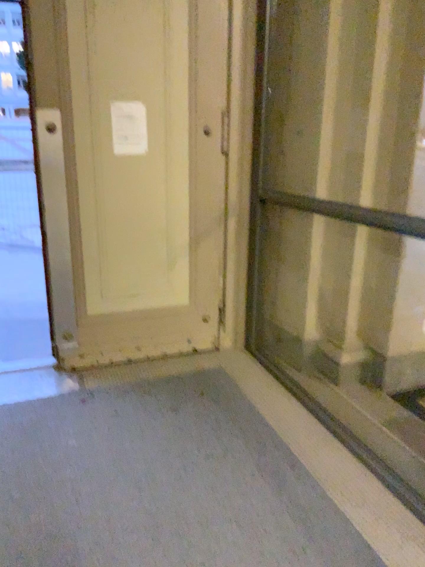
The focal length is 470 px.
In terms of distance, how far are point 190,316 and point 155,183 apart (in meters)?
0.93

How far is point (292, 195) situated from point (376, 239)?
621 mm

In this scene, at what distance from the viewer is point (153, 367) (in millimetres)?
3180

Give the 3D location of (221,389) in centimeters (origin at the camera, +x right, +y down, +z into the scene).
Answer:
(6, 71, 297)

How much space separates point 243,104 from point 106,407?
2052mm

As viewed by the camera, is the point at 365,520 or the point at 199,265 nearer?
the point at 365,520

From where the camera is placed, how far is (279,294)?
3.25 m

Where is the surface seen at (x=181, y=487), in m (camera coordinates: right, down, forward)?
(-0.13, 0.93, 2.09)

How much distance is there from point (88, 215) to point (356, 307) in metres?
1.74

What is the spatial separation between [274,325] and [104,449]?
146 cm

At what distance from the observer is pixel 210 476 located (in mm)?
2164

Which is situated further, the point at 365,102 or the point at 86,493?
the point at 365,102

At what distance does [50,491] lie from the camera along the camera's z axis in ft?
6.74

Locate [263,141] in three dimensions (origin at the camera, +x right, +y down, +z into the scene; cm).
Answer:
(34, -88, 306)

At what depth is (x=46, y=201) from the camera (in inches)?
108

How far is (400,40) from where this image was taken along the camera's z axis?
8.27 ft

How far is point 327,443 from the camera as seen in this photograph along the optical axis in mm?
2438

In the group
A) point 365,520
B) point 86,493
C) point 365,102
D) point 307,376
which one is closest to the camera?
point 365,520

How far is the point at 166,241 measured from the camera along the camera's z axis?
10.1 feet

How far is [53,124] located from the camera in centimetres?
265

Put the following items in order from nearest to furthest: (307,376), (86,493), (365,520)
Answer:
(365,520) → (86,493) → (307,376)

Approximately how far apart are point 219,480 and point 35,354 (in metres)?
1.86

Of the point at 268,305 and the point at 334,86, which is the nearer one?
the point at 334,86
